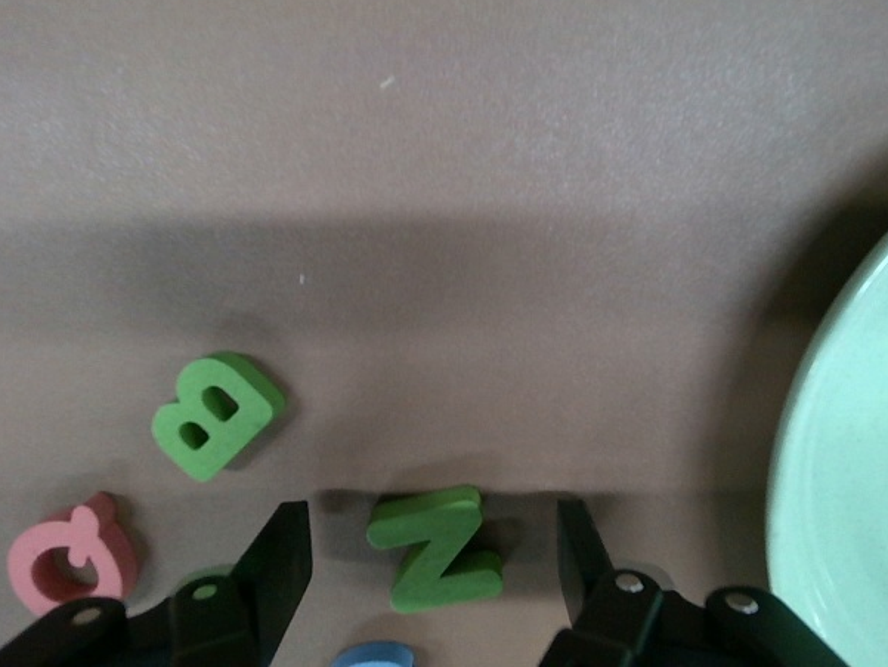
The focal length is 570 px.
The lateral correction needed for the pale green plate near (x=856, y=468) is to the right.
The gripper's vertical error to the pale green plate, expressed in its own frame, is 2 cm up.
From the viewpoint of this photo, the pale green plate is 14 cm away.
